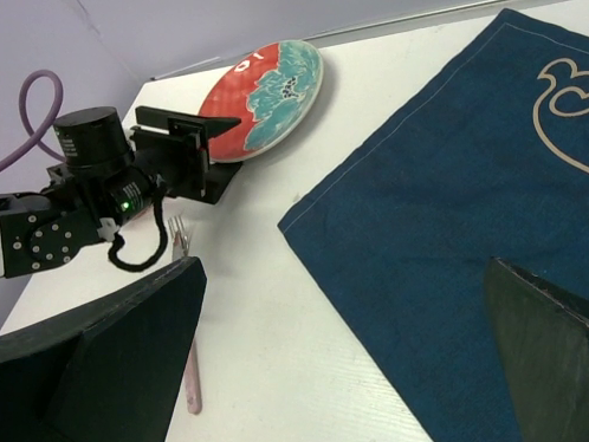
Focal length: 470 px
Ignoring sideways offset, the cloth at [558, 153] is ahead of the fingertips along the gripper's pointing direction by two hundred twenty-two millimetres.
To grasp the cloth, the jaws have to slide right.
